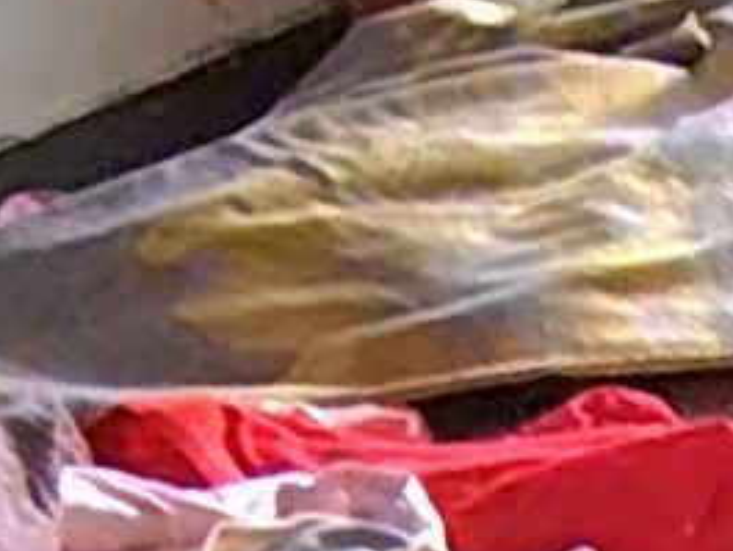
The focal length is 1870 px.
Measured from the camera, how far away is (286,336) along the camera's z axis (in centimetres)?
101.4

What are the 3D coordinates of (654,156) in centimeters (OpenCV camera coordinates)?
(17.5, -7.3, 113.2)

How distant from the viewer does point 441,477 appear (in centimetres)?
83.6

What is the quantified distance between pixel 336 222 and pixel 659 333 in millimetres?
222

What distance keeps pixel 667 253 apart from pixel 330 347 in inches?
7.82

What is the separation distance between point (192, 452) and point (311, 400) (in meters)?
0.12

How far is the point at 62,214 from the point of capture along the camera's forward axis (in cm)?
114.2

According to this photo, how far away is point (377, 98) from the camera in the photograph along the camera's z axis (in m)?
1.19

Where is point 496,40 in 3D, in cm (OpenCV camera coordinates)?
(8.7, -15.6, 124.9)

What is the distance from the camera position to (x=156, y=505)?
779mm

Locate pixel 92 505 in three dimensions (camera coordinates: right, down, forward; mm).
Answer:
(-108, 92, 759)

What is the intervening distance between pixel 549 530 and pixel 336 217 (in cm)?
35.2

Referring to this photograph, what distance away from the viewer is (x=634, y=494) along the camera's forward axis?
804 mm

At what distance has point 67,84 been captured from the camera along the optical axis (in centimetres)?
280.7

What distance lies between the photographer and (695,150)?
3.706ft

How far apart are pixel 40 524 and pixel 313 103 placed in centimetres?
51.6

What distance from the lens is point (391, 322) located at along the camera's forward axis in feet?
3.29
